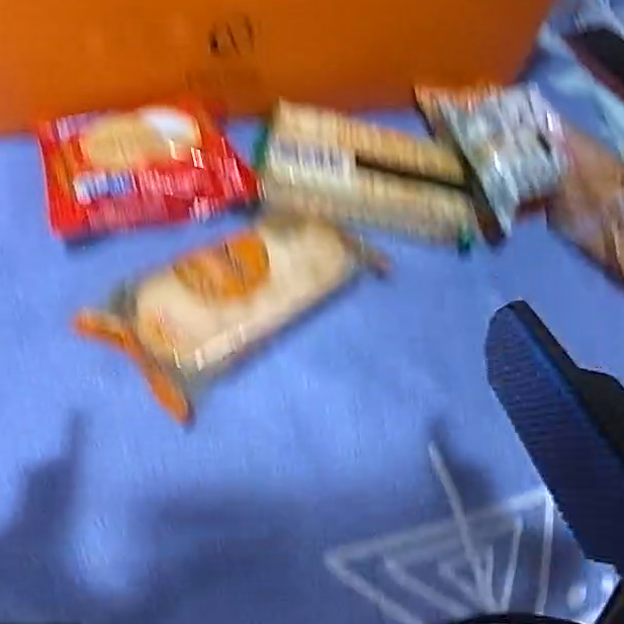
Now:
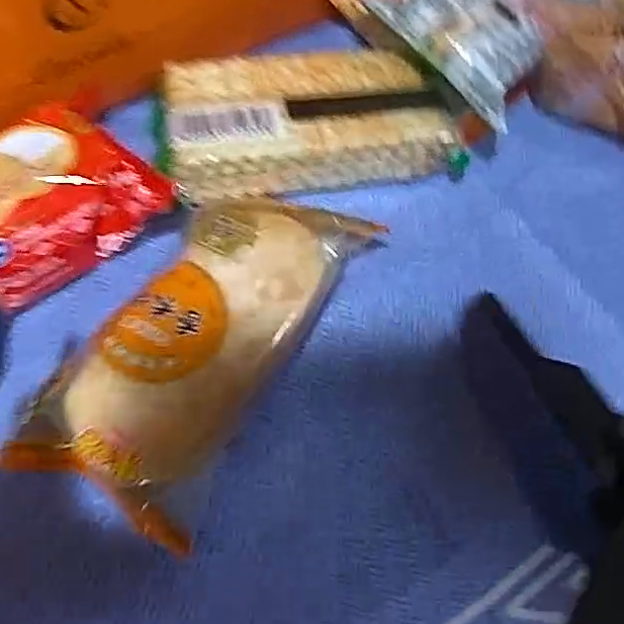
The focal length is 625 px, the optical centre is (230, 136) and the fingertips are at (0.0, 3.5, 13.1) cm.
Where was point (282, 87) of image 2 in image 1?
[357, 146]
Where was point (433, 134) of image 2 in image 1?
[455, 215]
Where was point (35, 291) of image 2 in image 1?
[140, 221]
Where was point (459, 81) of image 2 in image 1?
[487, 183]
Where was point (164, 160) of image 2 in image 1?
[258, 165]
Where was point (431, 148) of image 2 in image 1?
[450, 225]
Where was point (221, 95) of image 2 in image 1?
[312, 136]
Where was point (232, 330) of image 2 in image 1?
[267, 291]
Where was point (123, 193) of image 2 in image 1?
[224, 176]
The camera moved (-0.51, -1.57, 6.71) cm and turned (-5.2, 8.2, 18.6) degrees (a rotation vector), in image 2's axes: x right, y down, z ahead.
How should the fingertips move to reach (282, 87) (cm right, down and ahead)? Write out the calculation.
Same point in image 1: (357, 146)
Lens distortion: too large to triangulate
Estimated depth: about 20.3 cm
Right of the camera = (x - centre x) * depth / focal length = (282 - 230) * 20.3 / 625 = 1.7 cm
Down from the camera = (y - centre y) * depth / focal length = (87 - 136) * 20.3 / 625 = -1.6 cm
Offset = (right, down, depth) - fingertips = (1.7, -1.6, 20.3) - (0.0, 3.5, 13.1) = (1.7, -5.1, 7.2) cm
Is that point where the fingertips would close? no
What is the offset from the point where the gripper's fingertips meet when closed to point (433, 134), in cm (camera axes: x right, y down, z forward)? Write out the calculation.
Same point in image 1: (455, 215)
Lens distortion: too large to triangulate
Estimated depth: about 19.1 cm
Right of the camera: about 6.4 cm
Down from the camera: about -0.1 cm
Offset = (right, down, depth) - fingertips = (6.4, -0.1, 19.1) - (0.0, 3.5, 13.1) = (6.4, -3.6, 6.0) cm
Is that point where the fingertips would close? no
